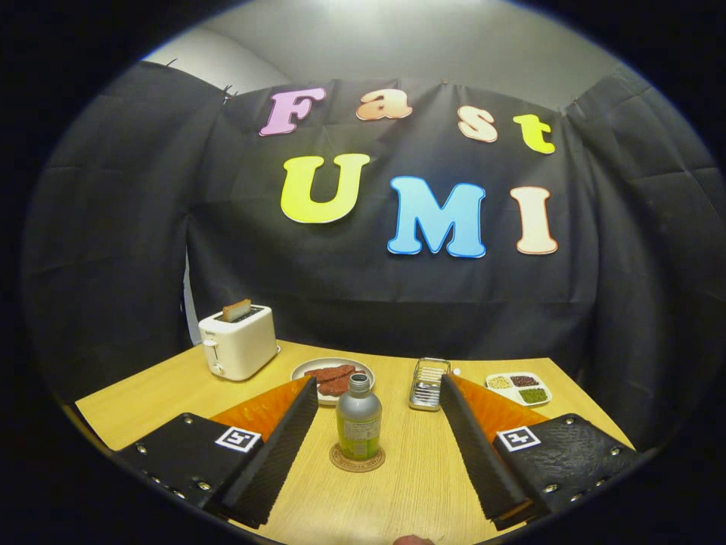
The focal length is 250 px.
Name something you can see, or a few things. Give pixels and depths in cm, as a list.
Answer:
- metal holder (429, 384): 44.3 cm
- coaster (358, 466): 26.8 cm

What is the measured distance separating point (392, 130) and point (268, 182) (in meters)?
0.542

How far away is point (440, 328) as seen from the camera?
77.2 cm

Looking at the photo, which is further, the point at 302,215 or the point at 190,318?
the point at 190,318

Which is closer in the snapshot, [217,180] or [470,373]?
[470,373]

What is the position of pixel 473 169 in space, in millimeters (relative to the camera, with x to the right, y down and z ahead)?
(380, -424, 740)

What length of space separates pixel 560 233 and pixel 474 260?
0.346 m

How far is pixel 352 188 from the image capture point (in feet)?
2.755

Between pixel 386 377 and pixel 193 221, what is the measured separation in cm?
116.0

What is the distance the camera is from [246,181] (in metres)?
0.926

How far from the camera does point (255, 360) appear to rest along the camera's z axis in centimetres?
56.9

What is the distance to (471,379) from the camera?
520mm

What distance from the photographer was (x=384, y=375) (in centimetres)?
56.7

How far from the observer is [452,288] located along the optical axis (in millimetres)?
762

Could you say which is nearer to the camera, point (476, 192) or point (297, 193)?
point (476, 192)

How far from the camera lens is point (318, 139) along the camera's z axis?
2.834ft

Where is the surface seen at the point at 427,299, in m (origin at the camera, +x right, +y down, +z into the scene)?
(0.210, 0.100, 0.784)

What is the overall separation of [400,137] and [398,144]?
0.124 feet
